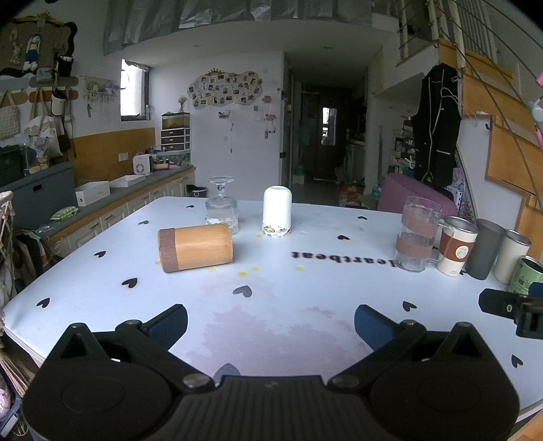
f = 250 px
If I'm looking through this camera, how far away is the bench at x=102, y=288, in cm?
33.1
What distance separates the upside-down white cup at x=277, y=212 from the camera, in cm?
50.3
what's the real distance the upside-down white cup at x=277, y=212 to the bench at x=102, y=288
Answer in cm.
35.3
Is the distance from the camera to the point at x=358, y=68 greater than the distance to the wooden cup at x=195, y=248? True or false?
True
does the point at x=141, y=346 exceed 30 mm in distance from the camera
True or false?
True
